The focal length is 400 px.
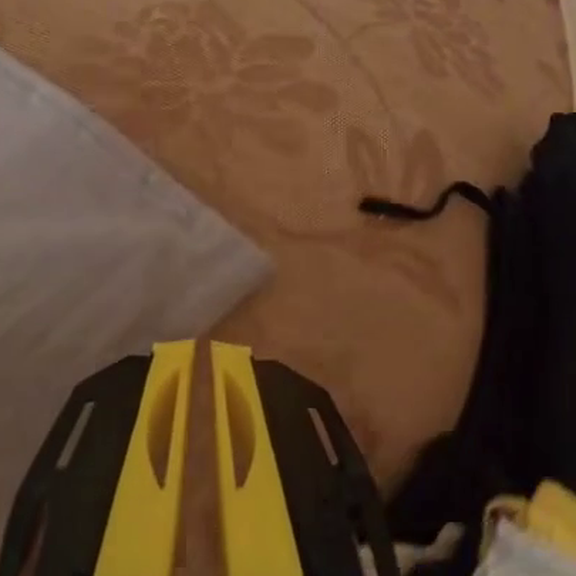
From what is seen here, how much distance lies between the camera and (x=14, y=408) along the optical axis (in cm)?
22.3

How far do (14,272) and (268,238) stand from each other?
0.190m

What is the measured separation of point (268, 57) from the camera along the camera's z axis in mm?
353

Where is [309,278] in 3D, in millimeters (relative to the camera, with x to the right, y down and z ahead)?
(16, -8, 309)

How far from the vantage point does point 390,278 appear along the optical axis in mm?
329

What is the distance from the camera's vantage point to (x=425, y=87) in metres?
0.402

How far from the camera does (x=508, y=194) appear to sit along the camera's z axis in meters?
0.377

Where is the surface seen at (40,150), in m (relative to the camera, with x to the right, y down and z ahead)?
(-0.187, -0.117, 0.270)

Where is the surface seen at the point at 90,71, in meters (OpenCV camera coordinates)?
(-0.160, -0.198, 0.301)

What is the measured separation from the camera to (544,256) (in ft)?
1.093

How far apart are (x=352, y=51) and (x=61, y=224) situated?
0.326 meters

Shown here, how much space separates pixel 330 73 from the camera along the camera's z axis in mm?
367

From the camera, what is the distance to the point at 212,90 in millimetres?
328

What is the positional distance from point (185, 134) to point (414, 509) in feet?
1.125

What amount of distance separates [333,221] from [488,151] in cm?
22.0

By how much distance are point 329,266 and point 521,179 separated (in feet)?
0.885

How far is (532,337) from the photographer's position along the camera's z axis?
0.319 m

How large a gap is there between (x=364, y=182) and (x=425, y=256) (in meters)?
0.080
